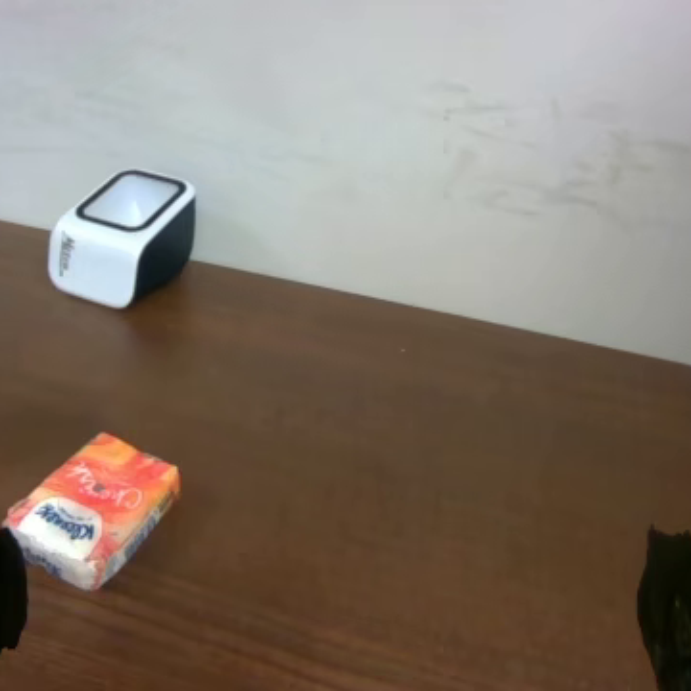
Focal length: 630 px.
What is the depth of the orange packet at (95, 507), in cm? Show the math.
Actual span ≈ 7.4 cm
Endpoints: (40, 563), (147, 455)
Span in the image = √((147 - 40)² + (563 - 455)²) = 152 px
Distance from the camera = focal length × actual span / span in the image = 630 × 7.4 / 152 = 30.7 cm
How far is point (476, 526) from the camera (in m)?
0.364
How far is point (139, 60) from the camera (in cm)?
58.1
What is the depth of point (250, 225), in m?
0.634
